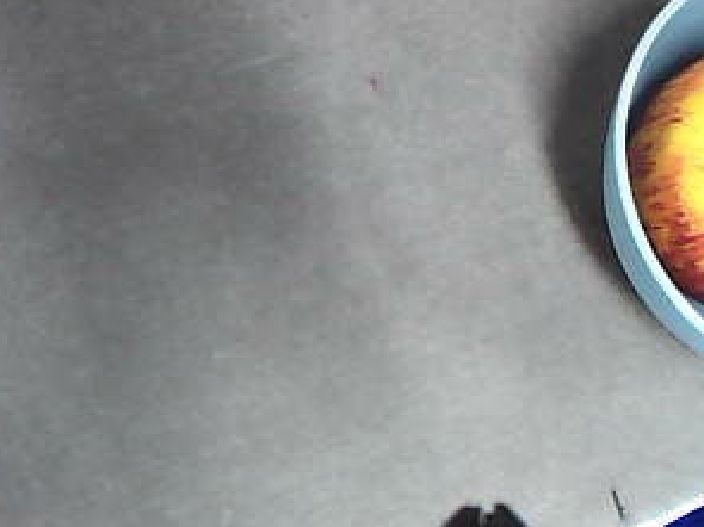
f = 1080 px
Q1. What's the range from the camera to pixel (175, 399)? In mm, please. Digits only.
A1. 291

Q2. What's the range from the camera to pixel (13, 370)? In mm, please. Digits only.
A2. 288

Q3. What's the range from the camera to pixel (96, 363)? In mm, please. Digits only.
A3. 291

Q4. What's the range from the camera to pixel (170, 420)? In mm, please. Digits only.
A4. 289

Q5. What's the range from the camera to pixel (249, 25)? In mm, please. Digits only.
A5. 319

